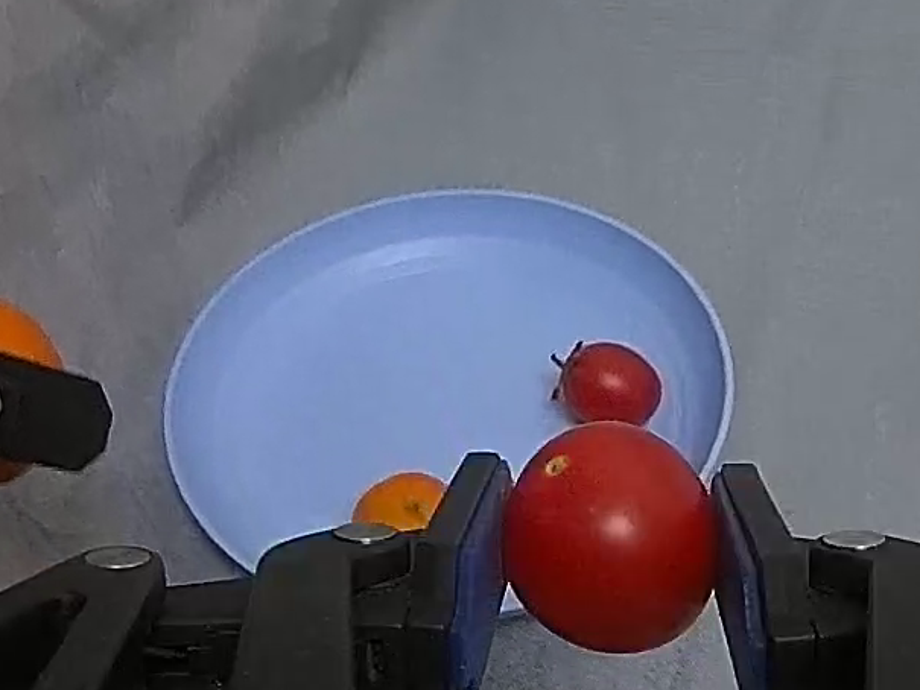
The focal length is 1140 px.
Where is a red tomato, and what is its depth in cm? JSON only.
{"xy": [610, 540], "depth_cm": 12.4}
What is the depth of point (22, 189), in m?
0.378
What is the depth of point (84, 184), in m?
0.406
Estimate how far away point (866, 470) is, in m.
0.386
